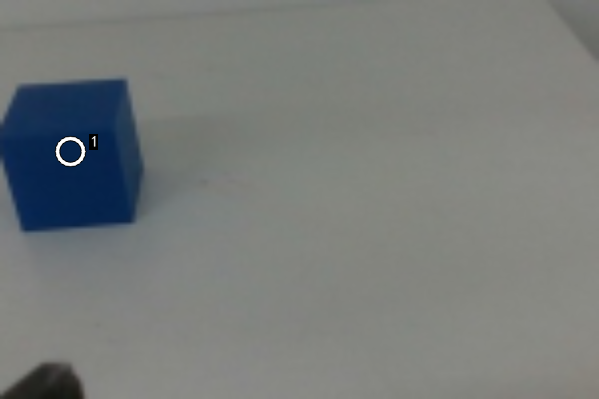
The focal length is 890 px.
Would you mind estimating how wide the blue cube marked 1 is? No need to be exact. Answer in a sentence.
It's about 6 centimetres across.
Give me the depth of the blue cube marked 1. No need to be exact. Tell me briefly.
Around 39 centimetres.
